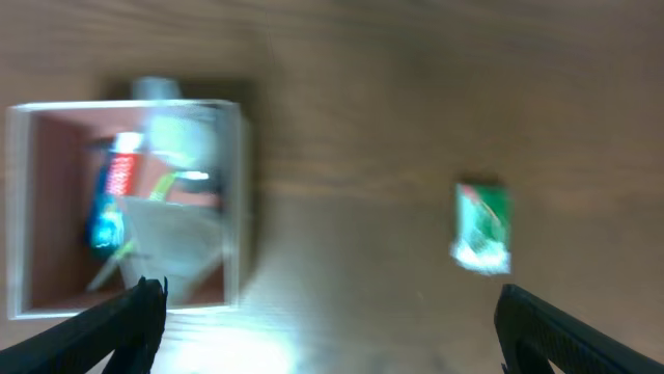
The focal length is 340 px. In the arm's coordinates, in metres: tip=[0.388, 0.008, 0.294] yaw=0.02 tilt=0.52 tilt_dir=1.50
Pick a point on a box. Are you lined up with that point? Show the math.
Box: at (54, 266)
Where the gripper would land: (316, 239)
Error right in the image ≈ -0.266 m
Error up in the image ≈ -0.026 m
Image right, in the arm's axes = (cos(yaw), sin(yaw)) = (cos(0.02), sin(0.02)) = (1.000, 0.020)
Image up, in the arm's axes = (-sin(yaw), cos(yaw)) = (-0.020, 1.000)
Move = error right * image right + error up * image up = -0.266 * (1.000, 0.020) + (-0.026) * (-0.020, 1.000) = (-0.265, -0.031) m
Target = tip + move = (0.388, 0.008) + (-0.265, -0.031) = (0.123, -0.023) m
Distance to move = sqrt((-0.265)^2 + (-0.031)^2) = 0.267 m
Lined up (within 0.02 m)? 0.267 >= 0.02, so no
